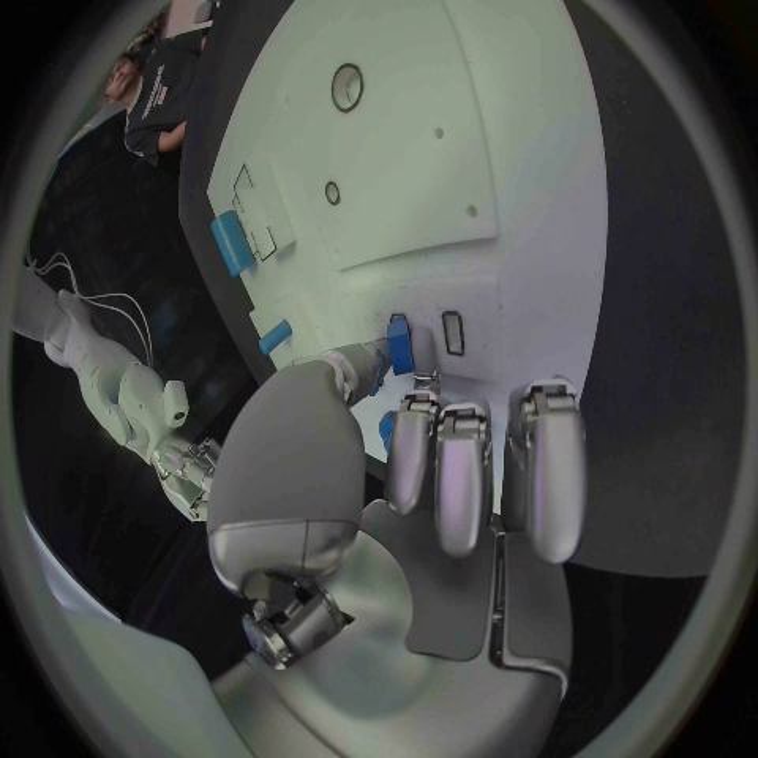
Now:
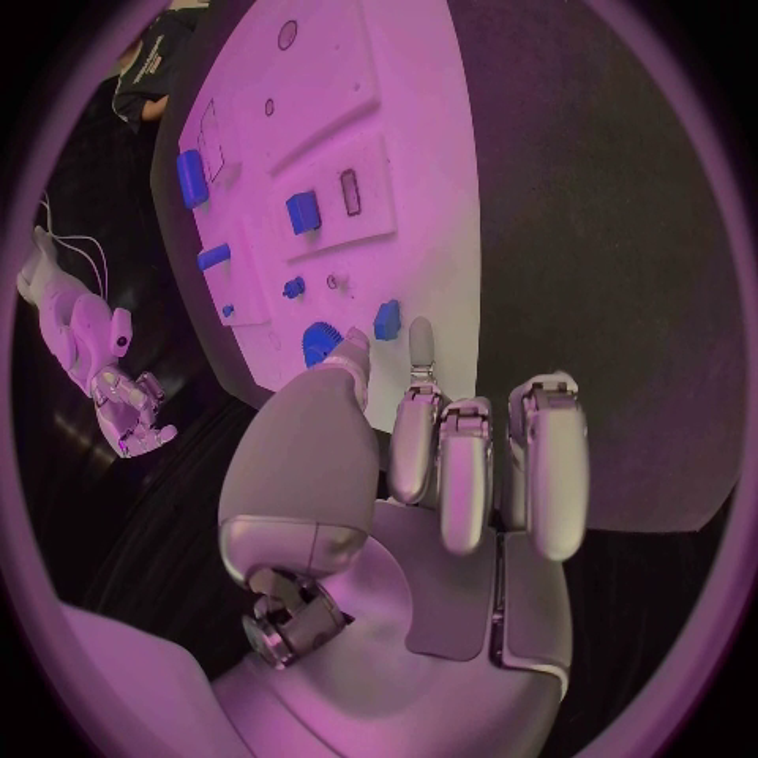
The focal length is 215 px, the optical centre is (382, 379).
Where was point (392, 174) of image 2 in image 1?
[503, 324]
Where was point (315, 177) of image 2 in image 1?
[406, 302]
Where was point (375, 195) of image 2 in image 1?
[483, 345]
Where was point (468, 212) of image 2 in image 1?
[573, 378]
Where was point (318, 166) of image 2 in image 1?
[411, 291]
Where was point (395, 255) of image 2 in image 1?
[493, 393]
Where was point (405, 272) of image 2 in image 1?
[500, 408]
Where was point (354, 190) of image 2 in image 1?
[458, 332]
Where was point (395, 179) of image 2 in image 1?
[506, 330]
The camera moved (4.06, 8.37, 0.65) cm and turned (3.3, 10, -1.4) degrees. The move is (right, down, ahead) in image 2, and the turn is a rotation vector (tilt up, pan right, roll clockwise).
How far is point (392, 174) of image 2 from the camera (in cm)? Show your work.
Same point in image 1: (503, 324)
Lens distortion: too large to triangulate
Depth ≈ 10.8 cm
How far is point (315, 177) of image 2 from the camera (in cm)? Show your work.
Same point in image 1: (406, 302)
Lens distortion: too large to triangulate
Depth ≈ 12.1 cm
